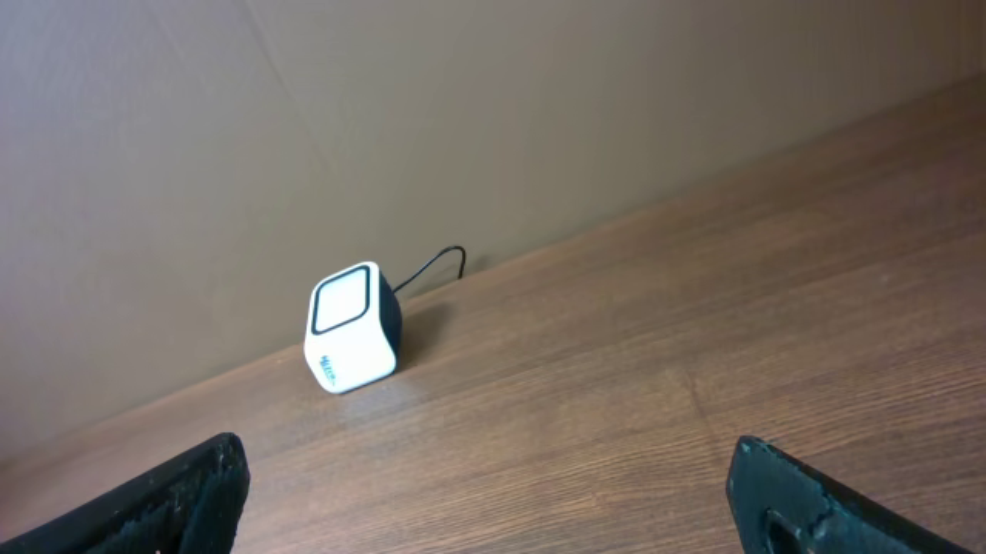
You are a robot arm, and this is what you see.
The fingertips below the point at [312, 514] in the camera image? no
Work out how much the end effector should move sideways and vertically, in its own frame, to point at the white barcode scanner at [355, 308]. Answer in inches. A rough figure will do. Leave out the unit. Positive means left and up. (+6, -7)
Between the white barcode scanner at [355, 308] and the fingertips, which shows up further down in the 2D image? the fingertips
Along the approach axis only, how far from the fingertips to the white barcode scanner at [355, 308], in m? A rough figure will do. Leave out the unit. 0.39
